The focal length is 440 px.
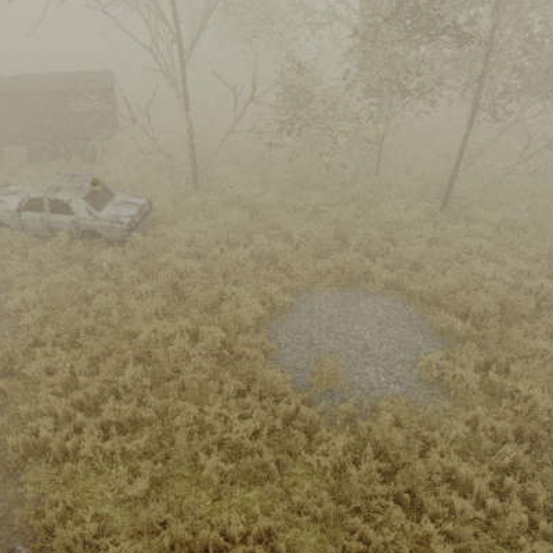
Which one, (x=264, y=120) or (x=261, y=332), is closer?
(x=261, y=332)

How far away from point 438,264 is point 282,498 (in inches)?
258

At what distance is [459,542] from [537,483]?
54.9 inches

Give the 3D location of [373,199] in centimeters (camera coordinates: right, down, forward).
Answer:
(275, -217, 1323)

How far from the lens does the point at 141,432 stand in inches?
240

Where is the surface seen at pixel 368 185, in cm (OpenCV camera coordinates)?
(268, -265, 1367)

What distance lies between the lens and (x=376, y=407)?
727cm

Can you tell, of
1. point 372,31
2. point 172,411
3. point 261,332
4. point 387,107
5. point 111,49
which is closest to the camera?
point 172,411

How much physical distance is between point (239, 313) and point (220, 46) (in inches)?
825

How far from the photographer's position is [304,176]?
1379cm

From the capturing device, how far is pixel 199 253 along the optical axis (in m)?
10.7

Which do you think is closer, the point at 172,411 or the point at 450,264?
the point at 172,411

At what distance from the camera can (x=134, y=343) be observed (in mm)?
7844

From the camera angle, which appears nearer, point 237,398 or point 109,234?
point 237,398

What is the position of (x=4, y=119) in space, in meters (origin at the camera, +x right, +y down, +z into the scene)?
(-8.58, -4.92, 13.62)

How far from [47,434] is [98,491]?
121 centimetres

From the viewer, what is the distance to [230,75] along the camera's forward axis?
26.8m

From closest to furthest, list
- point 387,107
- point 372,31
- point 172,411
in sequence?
1. point 172,411
2. point 372,31
3. point 387,107

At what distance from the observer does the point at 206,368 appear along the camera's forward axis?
295 inches

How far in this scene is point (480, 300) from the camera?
9.20m

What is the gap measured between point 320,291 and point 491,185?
7338 millimetres

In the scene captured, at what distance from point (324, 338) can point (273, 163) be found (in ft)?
28.3

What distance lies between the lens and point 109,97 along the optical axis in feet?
46.6
